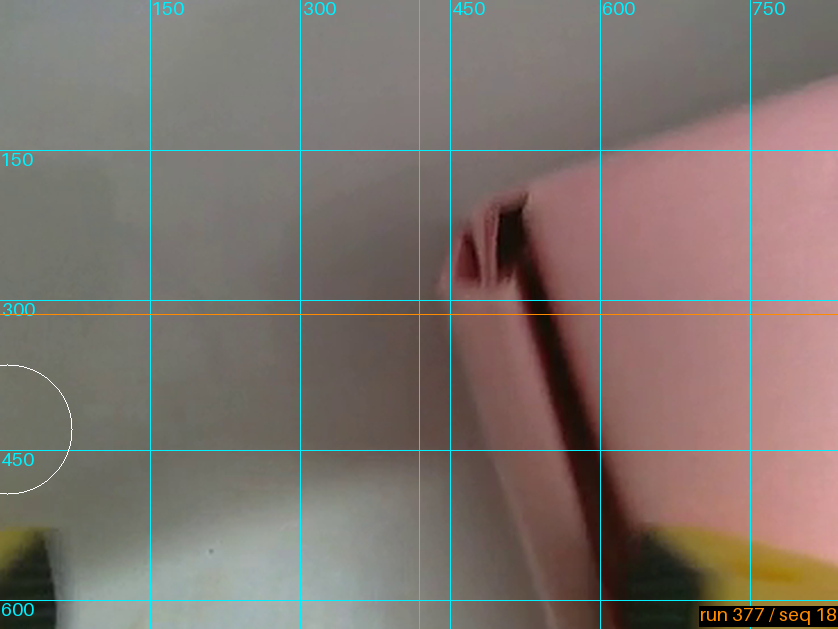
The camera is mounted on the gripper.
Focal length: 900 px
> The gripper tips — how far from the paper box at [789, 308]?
0.074 m.
